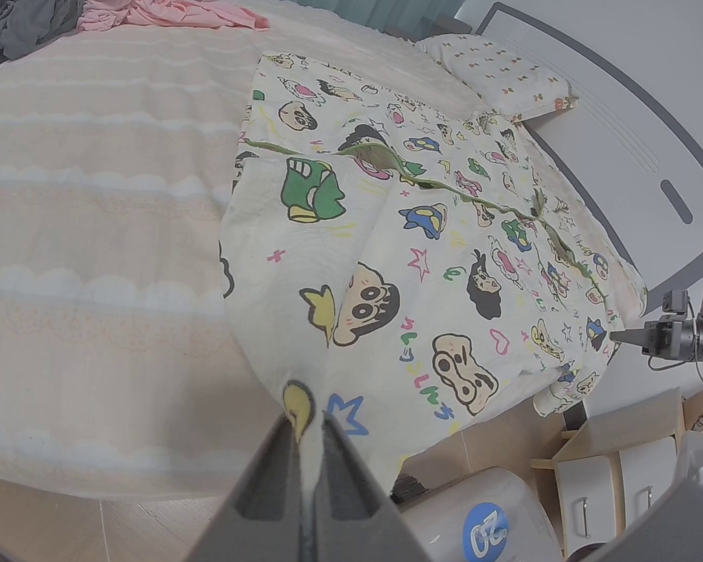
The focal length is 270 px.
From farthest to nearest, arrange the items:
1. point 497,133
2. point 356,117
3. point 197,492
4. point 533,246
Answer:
1. point 497,133
2. point 533,246
3. point 356,117
4. point 197,492

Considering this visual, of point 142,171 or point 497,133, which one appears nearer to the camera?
point 142,171

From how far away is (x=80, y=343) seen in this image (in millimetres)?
82

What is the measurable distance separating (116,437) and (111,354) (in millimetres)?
36

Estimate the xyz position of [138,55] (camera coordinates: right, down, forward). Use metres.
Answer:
(-0.251, -0.283, 0.207)

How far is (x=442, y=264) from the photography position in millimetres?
187

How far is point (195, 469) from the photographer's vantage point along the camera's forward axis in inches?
3.60

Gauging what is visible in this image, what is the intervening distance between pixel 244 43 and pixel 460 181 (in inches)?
14.97

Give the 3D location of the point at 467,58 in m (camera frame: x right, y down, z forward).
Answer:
(0.517, -0.901, 0.898)

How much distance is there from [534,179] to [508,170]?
122 millimetres

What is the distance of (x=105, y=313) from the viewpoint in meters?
0.093

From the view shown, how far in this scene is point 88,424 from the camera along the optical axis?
7.3cm

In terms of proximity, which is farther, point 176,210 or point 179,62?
point 179,62

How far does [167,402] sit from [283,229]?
3.75 inches

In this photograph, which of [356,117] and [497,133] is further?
[497,133]

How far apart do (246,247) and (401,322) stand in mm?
87

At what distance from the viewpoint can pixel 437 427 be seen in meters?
0.122

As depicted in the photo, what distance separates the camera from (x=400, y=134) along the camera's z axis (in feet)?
1.046

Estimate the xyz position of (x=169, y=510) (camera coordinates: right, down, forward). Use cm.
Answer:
(-7.3, 10.2, 8.0)

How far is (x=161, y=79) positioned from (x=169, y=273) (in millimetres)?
243

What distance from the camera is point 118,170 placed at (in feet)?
0.420

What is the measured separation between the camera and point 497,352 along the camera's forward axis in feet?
0.545

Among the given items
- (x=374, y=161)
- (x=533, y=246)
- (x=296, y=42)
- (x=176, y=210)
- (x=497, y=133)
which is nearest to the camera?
(x=176, y=210)
